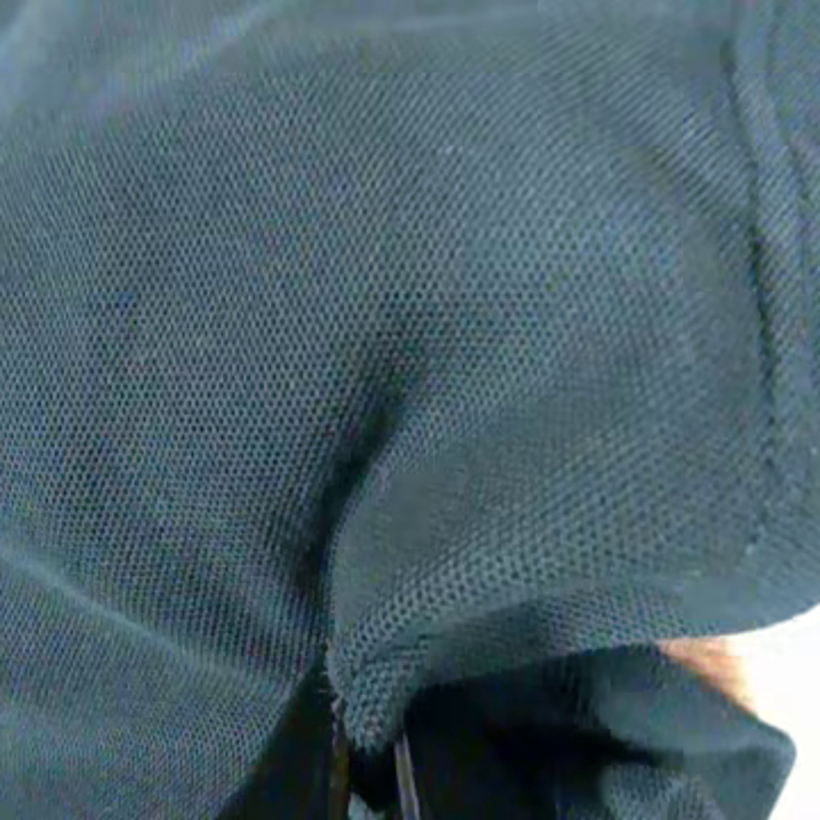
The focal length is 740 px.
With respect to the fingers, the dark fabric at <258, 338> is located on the left.
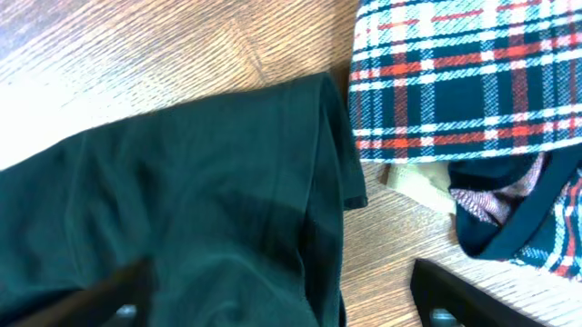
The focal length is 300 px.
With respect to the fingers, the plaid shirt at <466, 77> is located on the right.
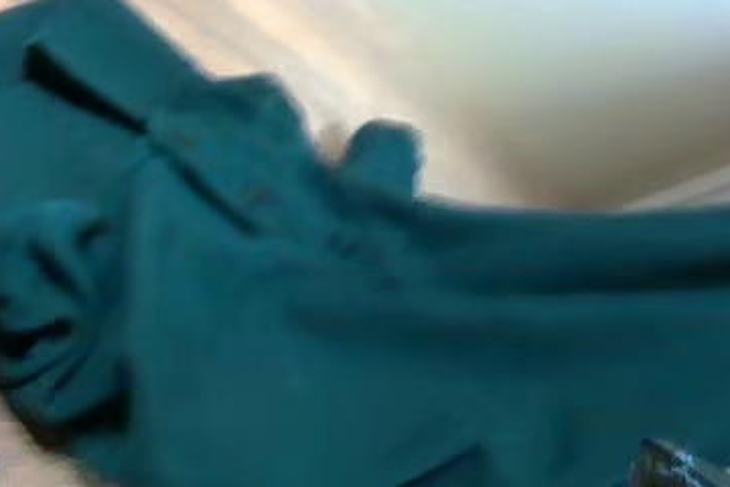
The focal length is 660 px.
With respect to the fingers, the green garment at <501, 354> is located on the right.
